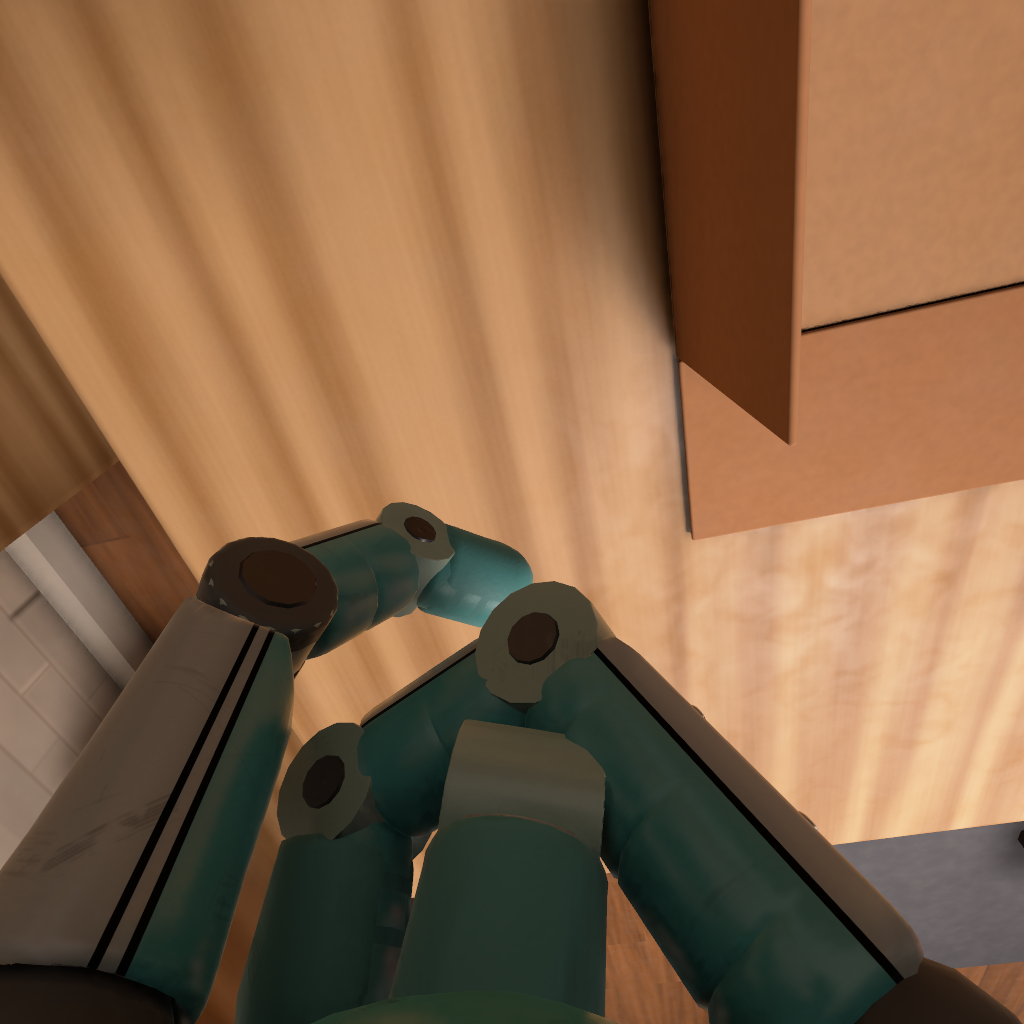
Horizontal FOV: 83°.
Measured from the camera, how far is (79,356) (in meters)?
0.260

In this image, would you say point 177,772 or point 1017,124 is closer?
point 177,772

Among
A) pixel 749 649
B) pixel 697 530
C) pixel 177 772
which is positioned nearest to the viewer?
pixel 177 772

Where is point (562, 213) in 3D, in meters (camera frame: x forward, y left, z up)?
(0.232, -0.020, 0.120)

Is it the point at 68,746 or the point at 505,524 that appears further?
the point at 68,746

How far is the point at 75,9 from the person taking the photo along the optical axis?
19.9 cm

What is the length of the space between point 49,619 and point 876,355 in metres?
1.430

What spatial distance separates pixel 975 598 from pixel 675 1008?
9.554 ft

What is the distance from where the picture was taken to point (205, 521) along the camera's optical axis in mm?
306

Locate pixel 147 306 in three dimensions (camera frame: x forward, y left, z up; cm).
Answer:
(24.9, 15.8, 8.9)

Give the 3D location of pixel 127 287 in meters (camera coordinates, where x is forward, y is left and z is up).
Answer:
(0.245, 0.164, 0.096)

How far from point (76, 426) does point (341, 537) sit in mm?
686

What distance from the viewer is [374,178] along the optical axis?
0.225m

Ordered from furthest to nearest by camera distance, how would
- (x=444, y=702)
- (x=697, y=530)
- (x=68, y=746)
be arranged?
1. (x=68, y=746)
2. (x=697, y=530)
3. (x=444, y=702)

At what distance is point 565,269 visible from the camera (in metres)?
0.243

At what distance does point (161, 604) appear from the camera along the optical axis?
1.261 m

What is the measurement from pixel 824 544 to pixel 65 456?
2.279 ft

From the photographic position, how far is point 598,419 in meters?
0.278

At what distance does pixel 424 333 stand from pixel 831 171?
0.570 feet

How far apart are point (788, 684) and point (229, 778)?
38.8 centimetres

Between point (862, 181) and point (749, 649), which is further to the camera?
point (749, 649)

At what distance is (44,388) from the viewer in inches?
23.07

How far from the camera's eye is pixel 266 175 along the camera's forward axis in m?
0.225
